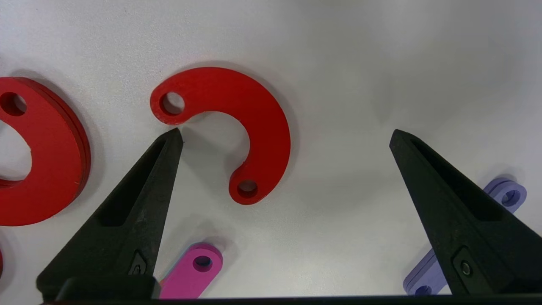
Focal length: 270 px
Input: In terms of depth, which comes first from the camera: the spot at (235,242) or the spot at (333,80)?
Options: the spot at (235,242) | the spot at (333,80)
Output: the spot at (333,80)
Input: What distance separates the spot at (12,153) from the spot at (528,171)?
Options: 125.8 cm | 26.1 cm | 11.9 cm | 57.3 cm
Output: 26.1 cm
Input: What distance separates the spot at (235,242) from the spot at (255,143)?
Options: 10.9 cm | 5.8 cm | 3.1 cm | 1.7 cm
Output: 5.8 cm
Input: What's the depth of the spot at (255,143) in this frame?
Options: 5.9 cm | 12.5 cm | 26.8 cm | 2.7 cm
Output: 12.5 cm
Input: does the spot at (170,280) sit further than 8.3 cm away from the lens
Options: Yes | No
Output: Yes
